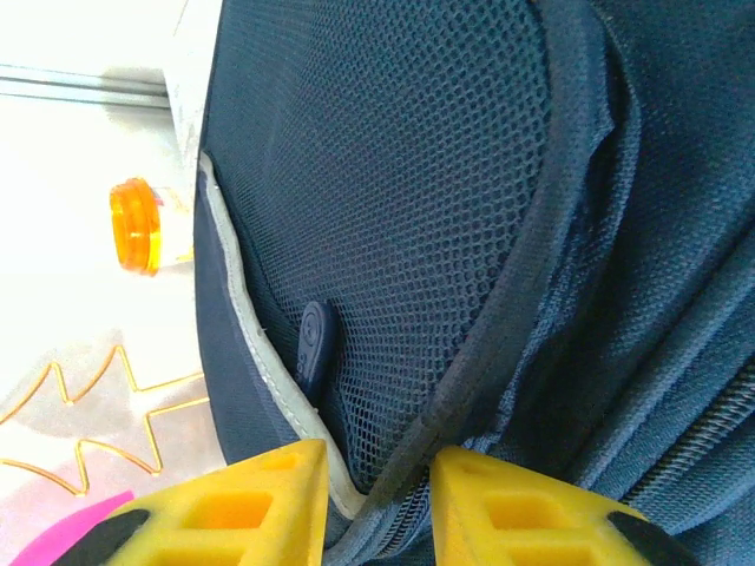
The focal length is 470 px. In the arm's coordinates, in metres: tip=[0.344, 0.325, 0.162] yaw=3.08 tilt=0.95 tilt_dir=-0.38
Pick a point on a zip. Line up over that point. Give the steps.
Zip: pixel (733, 406)
Spot straight below the gripper: (380, 465)
Error right in the image ~ 0.046 m
Error up in the image ~ 0.018 m
Image right, in the arm's axes = (cos(yaw), sin(yaw)) = (cos(3.08), sin(3.08)) = (-0.998, 0.062)
Image up, in the arm's axes = (-sin(yaw), cos(yaw)) = (-0.062, -0.998)
Move = error right * image right + error up * image up = 0.046 * (-0.998, 0.062) + 0.018 * (-0.062, -0.998) = (-0.047, -0.015) m
New position = tip + move = (0.344, 0.325) + (-0.047, -0.015) = (0.297, 0.310) m
Length of the move = sqrt((-0.047)**2 + (-0.015)**2) = 0.049 m
Lined up before the move (within 0.02 m)? 0.049 >= 0.02, so no
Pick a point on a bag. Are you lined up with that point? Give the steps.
Bag: pixel (507, 185)
Spot straight below the gripper: (380, 465)
Error right in the image ~ 0.022 m
Error up in the image ~ 0.054 m
Image right, in the arm's axes = (cos(yaw), sin(yaw)) = (cos(3.08), sin(3.08)) = (-0.998, 0.062)
Image up, in the arm's axes = (-sin(yaw), cos(yaw)) = (-0.062, -0.998)
Move = error right * image right + error up * image up = 0.022 * (-0.998, 0.062) + 0.054 * (-0.062, -0.998) = (-0.025, -0.053) m
New position = tip + move = (0.344, 0.325) + (-0.025, -0.053) = (0.319, 0.272) m
Length of the move = sqrt((-0.025)**2 + (-0.053)**2) = 0.059 m
Lined up (within 0.02 m)? 0.059 >= 0.02, so no
